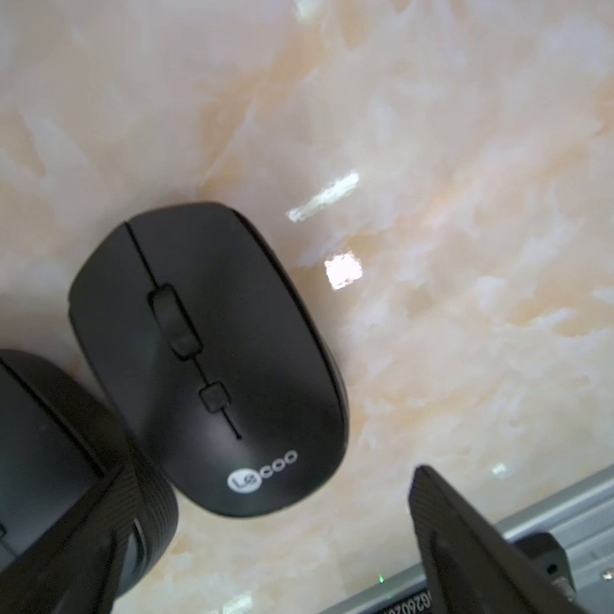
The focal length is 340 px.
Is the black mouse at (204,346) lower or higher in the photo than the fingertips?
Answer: higher
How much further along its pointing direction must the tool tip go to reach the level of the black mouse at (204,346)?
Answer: 0.005 m
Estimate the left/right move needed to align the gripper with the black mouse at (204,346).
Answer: left: 0.017 m
